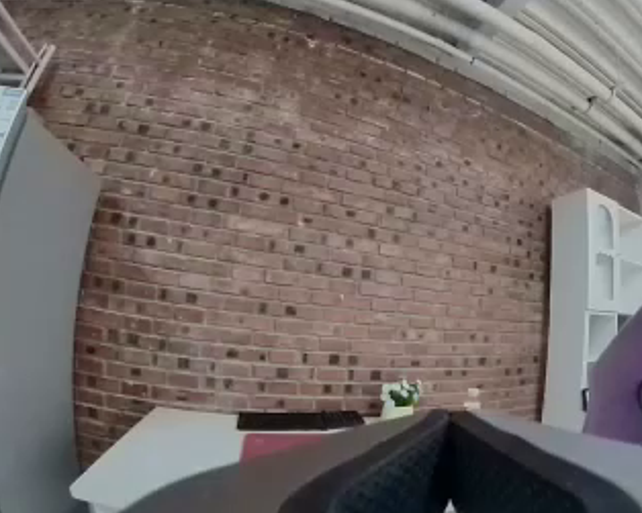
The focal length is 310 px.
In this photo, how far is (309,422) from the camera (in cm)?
106.8

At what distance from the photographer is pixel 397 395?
1.06 m

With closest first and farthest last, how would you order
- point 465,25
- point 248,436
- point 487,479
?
point 487,479, point 248,436, point 465,25

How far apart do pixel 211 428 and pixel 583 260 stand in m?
1.75

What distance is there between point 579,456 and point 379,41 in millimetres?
1815

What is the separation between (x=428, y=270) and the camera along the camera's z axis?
132.0 centimetres

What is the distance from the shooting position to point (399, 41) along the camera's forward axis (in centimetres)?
142.8

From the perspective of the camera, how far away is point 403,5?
3.829 feet

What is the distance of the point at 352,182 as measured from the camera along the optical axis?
131.7 centimetres

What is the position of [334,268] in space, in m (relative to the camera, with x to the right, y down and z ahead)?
(0.051, 0.049, 1.263)

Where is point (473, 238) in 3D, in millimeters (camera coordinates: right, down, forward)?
(728, -96, 1374)

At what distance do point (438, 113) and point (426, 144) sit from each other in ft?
0.69

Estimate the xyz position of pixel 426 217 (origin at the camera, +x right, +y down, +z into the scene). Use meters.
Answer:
(0.468, -0.183, 1.349)

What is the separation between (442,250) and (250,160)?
0.91 m

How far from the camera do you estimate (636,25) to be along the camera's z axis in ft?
3.00

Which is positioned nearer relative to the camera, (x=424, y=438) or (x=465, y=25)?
(x=424, y=438)

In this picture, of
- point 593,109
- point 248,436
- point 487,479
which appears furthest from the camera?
point 593,109

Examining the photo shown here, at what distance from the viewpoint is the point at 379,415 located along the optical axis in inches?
47.53

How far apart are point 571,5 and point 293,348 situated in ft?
7.37

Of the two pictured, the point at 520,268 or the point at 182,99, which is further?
the point at 520,268

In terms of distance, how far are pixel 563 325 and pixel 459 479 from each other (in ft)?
5.41

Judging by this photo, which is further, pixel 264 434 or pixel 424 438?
pixel 264 434

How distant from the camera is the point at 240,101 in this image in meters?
1.29
